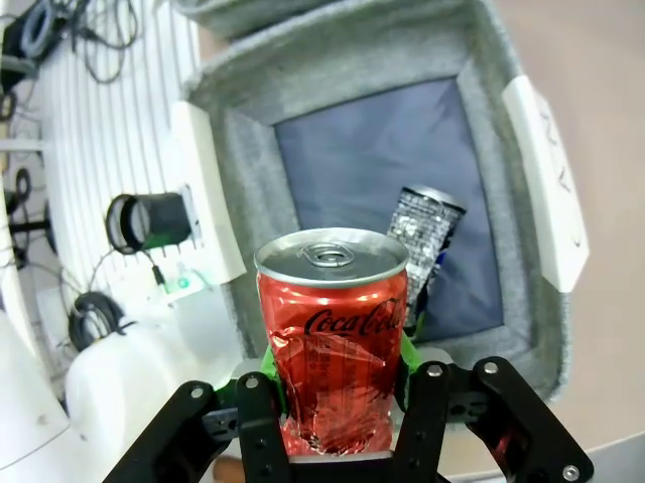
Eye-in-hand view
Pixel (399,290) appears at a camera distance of 4 inches.
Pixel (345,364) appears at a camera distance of 4 inches.
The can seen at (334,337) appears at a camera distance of 4 inches.
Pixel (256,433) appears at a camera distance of 3 inches.
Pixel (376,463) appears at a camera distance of 3 inches.
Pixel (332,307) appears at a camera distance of 4 inches.
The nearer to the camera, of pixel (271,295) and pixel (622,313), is pixel (271,295).
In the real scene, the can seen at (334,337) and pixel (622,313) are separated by 11 inches, point to point.
